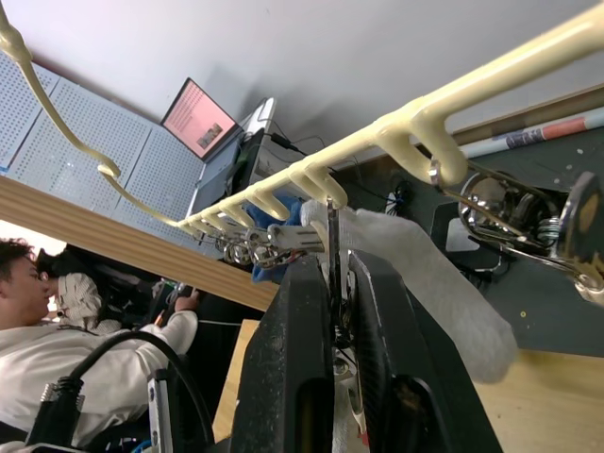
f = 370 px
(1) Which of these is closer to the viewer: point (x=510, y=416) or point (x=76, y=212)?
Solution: point (x=510, y=416)
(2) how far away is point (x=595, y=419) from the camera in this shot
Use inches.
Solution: 9.3 inches
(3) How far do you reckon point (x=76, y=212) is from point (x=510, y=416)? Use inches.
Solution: 19.4 inches
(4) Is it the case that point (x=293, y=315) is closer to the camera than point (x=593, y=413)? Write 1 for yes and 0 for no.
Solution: 1
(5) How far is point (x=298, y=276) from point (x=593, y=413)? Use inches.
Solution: 10.7 inches
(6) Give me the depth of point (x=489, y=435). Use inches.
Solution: 2.2 inches
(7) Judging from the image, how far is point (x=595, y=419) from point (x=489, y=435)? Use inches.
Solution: 10.3 inches
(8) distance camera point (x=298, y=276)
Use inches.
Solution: 3.2 inches
